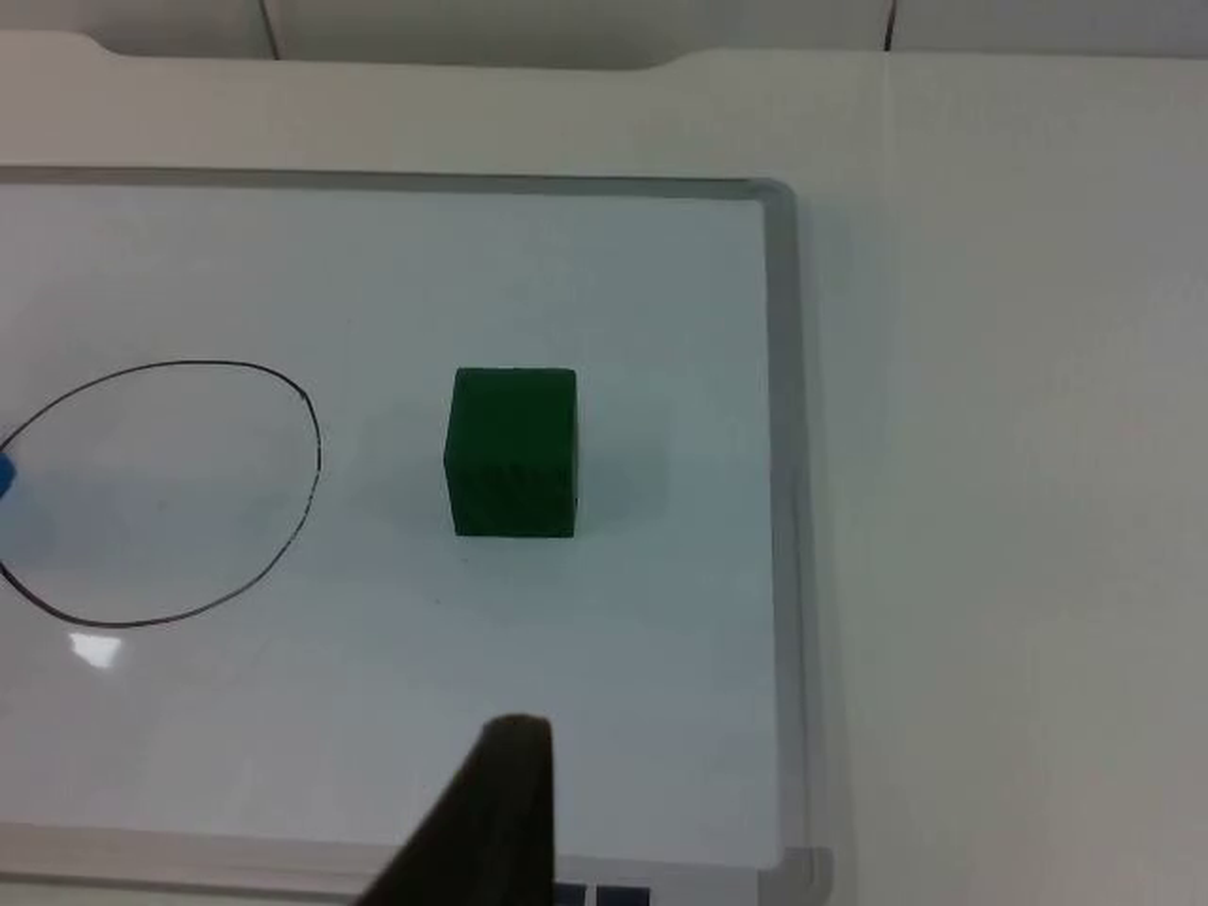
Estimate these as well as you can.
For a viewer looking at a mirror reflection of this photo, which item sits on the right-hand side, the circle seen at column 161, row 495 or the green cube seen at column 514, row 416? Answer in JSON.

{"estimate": "the circle"}

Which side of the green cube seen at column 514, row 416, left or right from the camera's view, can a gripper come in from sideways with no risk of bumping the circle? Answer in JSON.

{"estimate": "right"}

